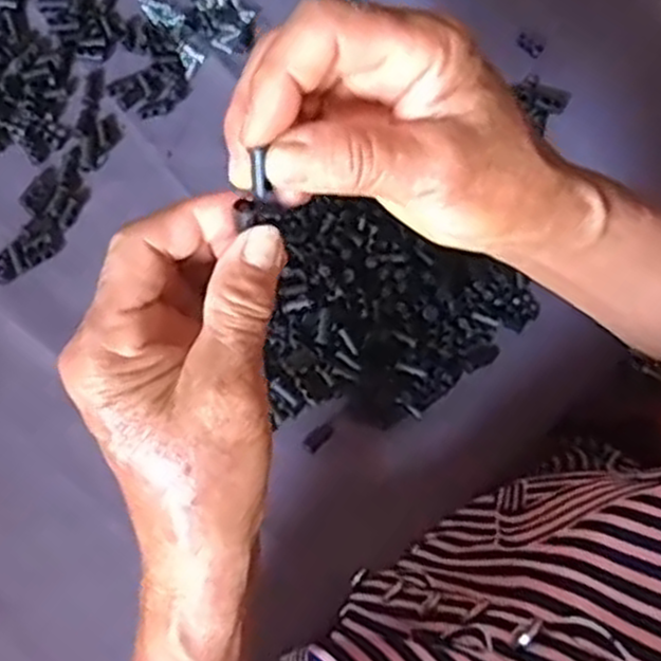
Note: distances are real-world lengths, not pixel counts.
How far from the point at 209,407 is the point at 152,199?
0.738ft

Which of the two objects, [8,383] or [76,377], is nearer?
[76,377]

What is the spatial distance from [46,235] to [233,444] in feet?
0.73

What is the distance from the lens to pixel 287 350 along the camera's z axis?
0.42 meters

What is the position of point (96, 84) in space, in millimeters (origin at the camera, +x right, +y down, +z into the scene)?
(-131, -138, 436)

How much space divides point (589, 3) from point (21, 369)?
42.8 centimetres

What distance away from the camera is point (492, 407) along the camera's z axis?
477 mm

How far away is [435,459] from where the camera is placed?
47.0 centimetres

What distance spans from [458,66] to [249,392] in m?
0.12

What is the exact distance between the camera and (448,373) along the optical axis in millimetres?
441

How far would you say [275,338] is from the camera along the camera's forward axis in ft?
1.36

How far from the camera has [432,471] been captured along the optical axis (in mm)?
470

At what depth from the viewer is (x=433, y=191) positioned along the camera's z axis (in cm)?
25.4

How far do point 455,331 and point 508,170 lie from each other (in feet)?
0.64

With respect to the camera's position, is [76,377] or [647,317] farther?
[647,317]

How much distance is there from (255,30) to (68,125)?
4.96 inches

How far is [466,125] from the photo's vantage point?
0.25 meters

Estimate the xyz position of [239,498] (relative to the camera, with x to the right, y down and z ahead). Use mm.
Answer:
(-28, 49, 247)

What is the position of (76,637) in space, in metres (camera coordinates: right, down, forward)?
(-0.120, 0.143, 0.387)

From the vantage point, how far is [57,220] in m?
0.41
